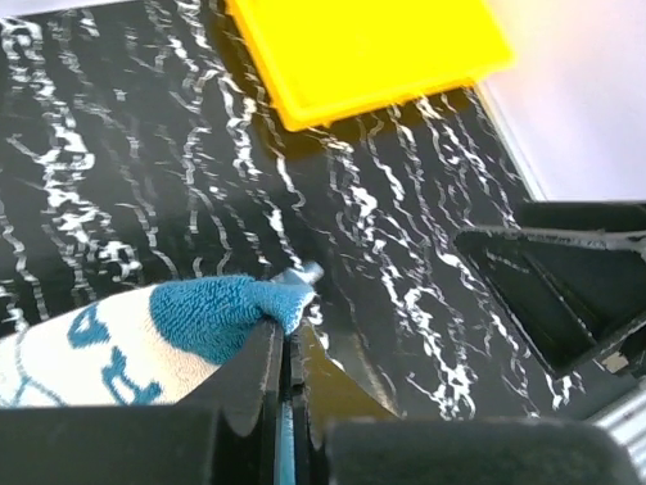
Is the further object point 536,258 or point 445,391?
point 445,391

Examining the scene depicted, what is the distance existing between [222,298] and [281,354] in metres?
0.045

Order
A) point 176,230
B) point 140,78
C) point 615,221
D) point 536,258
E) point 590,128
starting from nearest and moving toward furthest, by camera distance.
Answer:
1. point 536,258
2. point 615,221
3. point 176,230
4. point 140,78
5. point 590,128

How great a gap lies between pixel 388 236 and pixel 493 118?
0.281 metres

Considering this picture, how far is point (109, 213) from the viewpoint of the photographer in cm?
55.2

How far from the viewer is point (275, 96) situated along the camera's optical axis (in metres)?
0.639

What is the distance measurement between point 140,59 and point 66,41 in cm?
8.9

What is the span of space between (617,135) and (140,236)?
62.6cm

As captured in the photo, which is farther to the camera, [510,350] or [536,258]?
[510,350]

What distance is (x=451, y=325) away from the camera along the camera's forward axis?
2.128 ft

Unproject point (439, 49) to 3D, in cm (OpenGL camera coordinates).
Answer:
(17.7, 29.4, -78.1)

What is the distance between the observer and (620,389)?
0.704 m

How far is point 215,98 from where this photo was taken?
0.640 meters

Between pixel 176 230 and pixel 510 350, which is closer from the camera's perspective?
pixel 176 230

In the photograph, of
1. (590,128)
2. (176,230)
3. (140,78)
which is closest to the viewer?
(176,230)

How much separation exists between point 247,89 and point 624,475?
0.674 meters

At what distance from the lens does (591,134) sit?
716mm

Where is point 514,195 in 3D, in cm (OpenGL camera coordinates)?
(27.9, 6.8, -74.9)

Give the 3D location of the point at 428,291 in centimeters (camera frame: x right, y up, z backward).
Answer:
(13.5, -6.4, -65.2)

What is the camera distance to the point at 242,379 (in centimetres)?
8.9

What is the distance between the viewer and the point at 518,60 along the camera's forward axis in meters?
0.783

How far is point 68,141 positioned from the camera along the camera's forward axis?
22.13 inches

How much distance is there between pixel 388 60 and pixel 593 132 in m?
0.303
